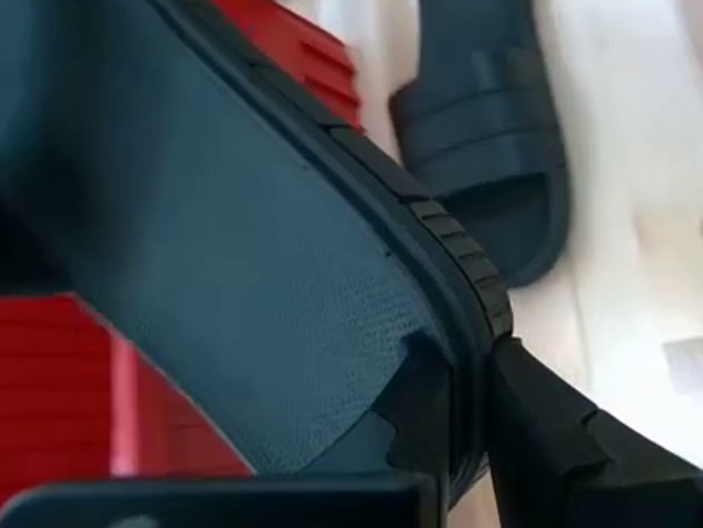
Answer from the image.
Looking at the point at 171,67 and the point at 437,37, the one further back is the point at 437,37.
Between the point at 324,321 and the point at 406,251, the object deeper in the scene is the point at 324,321.
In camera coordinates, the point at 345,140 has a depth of 0.12 metres.
